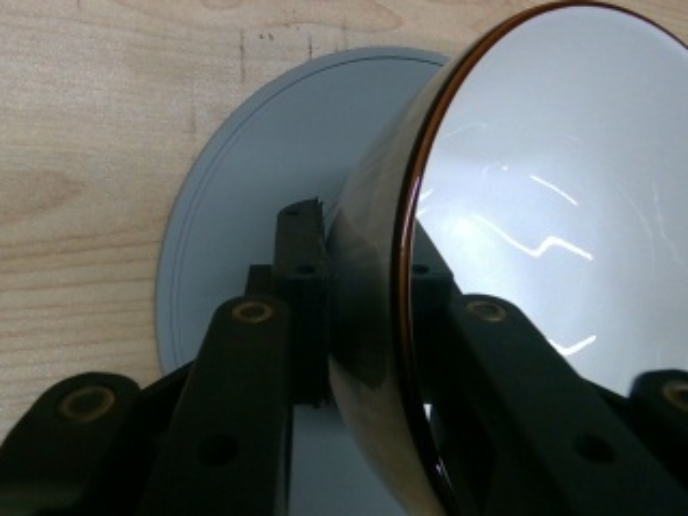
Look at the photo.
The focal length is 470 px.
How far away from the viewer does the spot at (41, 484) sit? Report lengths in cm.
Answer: about 4.7 cm
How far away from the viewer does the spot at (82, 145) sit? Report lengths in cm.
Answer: about 11.5 cm
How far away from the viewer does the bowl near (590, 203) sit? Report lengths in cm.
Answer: about 16.3 cm
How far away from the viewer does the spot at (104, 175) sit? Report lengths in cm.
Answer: about 11.7 cm
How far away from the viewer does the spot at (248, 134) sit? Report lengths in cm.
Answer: about 13.0 cm
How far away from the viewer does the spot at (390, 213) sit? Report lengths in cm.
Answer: about 8.2 cm
